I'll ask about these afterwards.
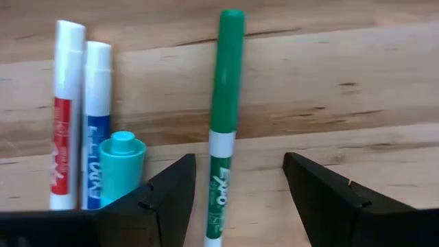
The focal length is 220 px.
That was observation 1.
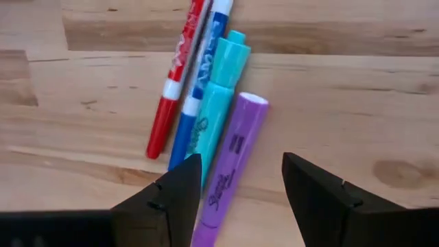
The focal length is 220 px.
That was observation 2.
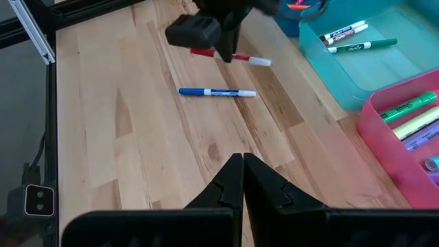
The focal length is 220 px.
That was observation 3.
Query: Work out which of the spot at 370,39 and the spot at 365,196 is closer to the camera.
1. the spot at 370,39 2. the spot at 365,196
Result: 2
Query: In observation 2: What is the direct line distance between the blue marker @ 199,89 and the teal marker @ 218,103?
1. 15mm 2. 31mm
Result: 1
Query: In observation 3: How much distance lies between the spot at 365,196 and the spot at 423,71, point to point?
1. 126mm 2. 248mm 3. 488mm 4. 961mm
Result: 2
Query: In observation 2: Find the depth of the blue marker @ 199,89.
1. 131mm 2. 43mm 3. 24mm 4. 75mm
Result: 1
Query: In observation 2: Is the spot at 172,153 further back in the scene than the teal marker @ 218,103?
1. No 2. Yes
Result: 2
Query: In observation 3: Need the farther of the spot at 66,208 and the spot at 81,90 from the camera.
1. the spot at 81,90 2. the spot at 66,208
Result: 1
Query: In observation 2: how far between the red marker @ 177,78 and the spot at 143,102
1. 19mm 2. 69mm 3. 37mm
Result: 3
